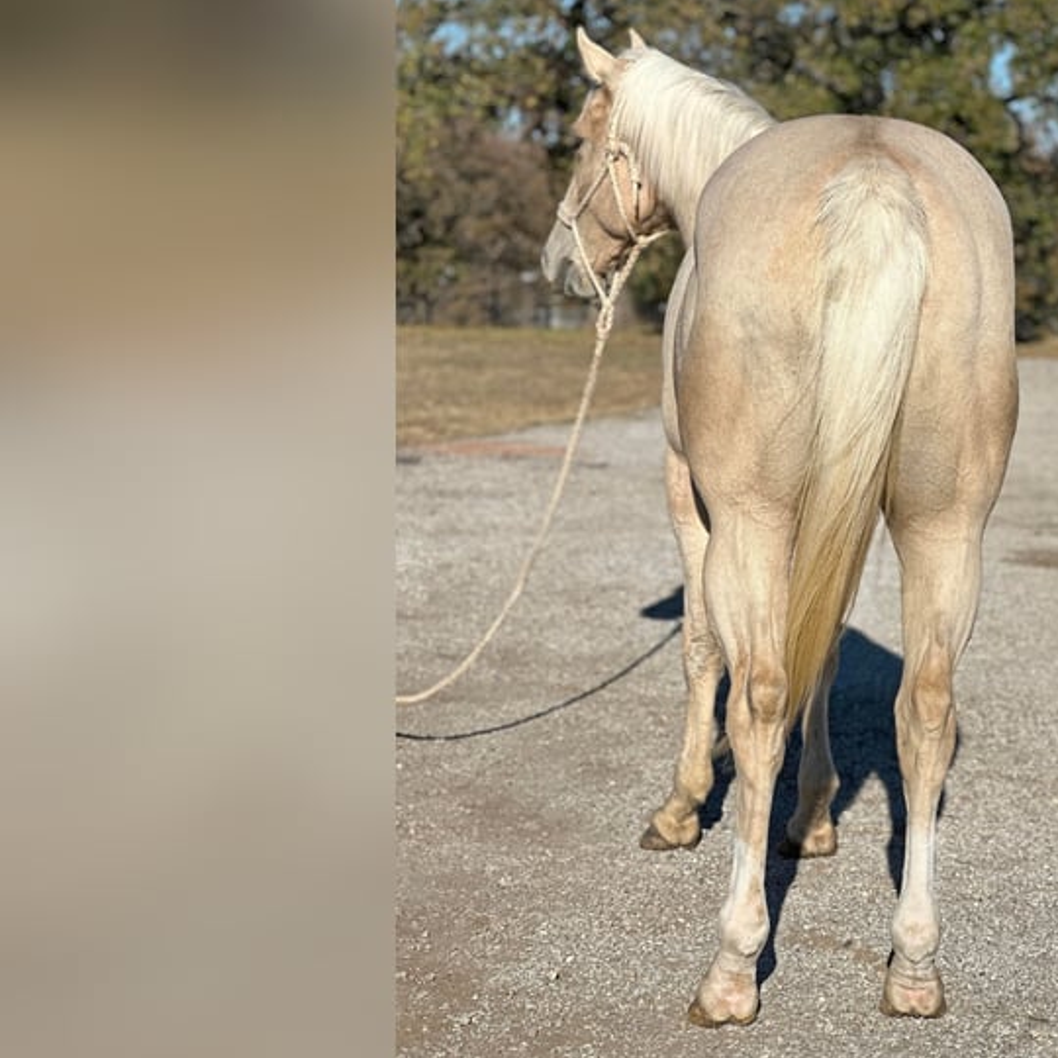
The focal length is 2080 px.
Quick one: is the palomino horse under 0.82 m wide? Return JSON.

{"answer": true}

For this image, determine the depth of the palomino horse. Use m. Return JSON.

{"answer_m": 3.40}

